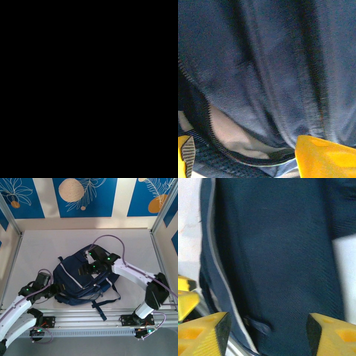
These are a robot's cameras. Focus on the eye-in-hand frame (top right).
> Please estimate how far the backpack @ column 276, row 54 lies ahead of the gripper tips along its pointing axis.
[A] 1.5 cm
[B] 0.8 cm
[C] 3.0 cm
C
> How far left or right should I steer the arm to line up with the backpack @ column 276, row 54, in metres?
right: 0.018 m
